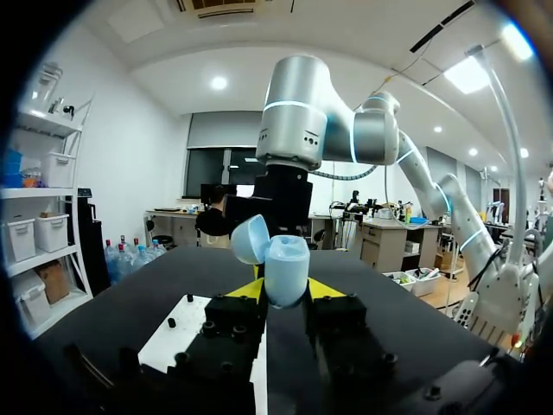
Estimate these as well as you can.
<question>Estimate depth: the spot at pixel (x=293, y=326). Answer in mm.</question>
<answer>242 millimetres, roughly.</answer>
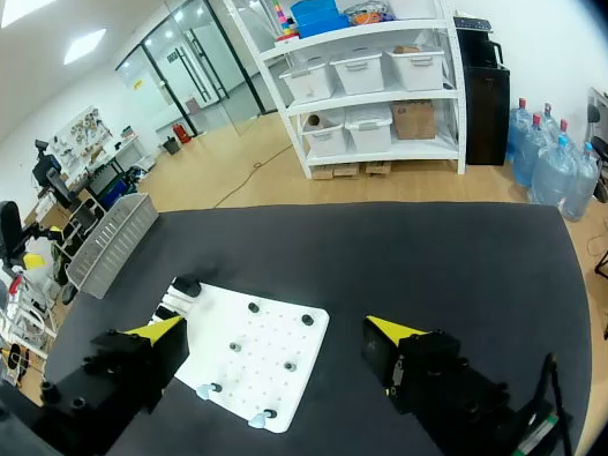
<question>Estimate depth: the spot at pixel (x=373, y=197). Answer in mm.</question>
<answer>1503 millimetres, roughly.</answer>
